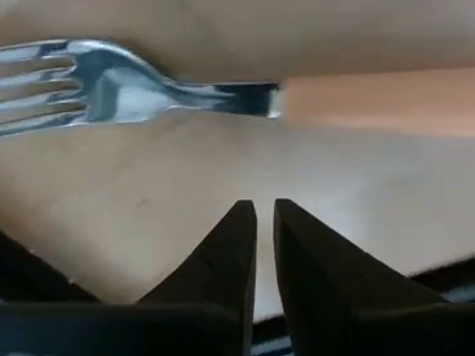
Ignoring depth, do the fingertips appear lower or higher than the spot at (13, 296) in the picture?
higher
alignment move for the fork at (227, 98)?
left: 0.8 cm; up: 2.9 cm
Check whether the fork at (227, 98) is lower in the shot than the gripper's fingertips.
no
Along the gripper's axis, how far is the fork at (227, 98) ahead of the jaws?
approx. 1.3 cm
